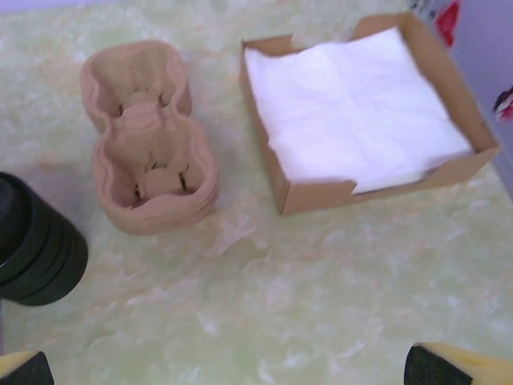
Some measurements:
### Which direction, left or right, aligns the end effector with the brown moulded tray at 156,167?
Left

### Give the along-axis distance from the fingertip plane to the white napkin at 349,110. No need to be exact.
Approximately 33 centimetres

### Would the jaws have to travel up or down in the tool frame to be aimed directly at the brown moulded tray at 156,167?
Down

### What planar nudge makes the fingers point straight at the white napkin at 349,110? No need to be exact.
14 centimetres right, then 2 centimetres up

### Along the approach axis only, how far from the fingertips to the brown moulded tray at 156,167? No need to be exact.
Approximately 28 centimetres

